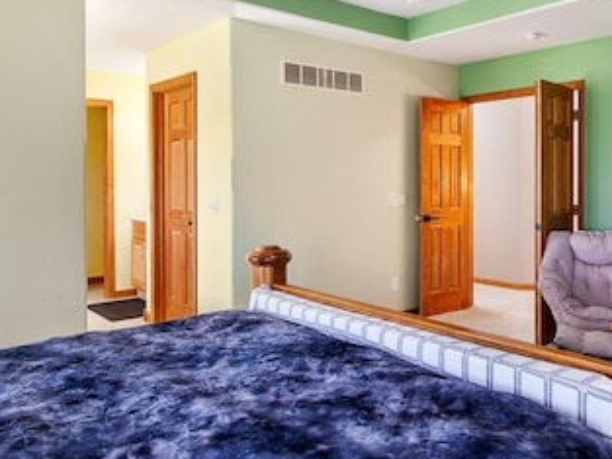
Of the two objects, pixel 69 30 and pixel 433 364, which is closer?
pixel 433 364

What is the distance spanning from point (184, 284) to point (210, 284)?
60cm

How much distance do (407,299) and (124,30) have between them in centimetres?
327

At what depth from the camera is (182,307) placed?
5.04 meters

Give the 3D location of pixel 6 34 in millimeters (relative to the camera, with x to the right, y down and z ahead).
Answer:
(-1589, -1089, 3352)

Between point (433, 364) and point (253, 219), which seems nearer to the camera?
point (433, 364)

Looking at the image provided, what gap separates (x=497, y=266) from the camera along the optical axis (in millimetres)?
6527

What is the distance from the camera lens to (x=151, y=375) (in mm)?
1833

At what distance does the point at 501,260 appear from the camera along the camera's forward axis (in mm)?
6492

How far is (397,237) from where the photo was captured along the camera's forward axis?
5009 mm

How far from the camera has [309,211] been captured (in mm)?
4472

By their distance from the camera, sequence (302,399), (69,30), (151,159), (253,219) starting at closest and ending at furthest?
(302,399), (69,30), (253,219), (151,159)

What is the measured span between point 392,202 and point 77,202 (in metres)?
2.50

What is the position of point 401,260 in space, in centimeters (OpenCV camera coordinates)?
(91, 28, 505)

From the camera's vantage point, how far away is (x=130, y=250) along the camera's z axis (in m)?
6.44

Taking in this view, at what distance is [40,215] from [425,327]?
8.18ft

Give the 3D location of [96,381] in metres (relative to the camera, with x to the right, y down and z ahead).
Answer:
(-0.58, 0.44, 1.81)

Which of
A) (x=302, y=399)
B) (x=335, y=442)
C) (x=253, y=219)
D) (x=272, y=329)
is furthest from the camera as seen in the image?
(x=253, y=219)

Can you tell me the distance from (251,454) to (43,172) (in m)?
2.74

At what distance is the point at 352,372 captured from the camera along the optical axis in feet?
5.57

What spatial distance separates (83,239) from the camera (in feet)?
11.8

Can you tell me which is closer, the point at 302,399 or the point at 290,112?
the point at 302,399

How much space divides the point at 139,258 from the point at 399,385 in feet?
16.4
